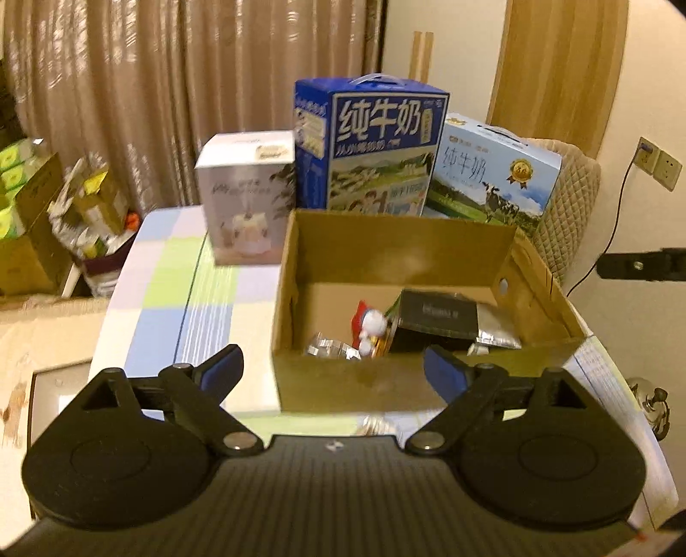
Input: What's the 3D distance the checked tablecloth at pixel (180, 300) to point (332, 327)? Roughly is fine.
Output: About 23 centimeters
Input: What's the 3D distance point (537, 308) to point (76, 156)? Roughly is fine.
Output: About 180 centimeters
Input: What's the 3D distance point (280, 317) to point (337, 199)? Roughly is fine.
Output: About 22 centimeters
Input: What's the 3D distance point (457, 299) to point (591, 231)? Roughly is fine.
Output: About 91 centimeters
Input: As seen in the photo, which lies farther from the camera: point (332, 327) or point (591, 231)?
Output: Point (591, 231)
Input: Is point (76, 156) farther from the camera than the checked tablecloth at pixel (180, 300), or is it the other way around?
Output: Point (76, 156)
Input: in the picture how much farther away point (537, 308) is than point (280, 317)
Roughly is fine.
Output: About 9 centimeters
